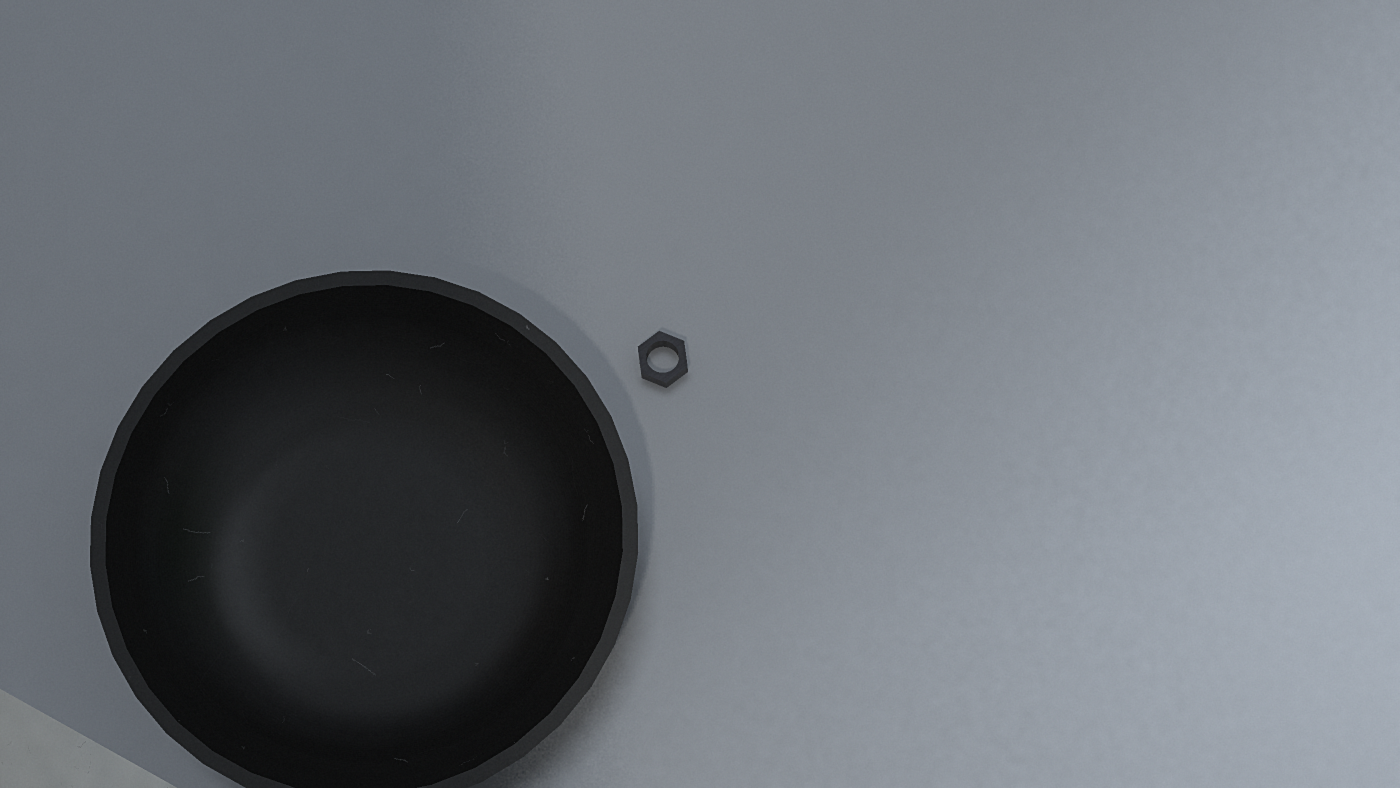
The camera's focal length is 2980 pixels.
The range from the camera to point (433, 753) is 22.8 inches.
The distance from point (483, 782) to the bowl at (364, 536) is 2.2 inches.
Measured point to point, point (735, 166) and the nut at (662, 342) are 1.7 inches apart.
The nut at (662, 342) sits 24.1 inches from the camera.
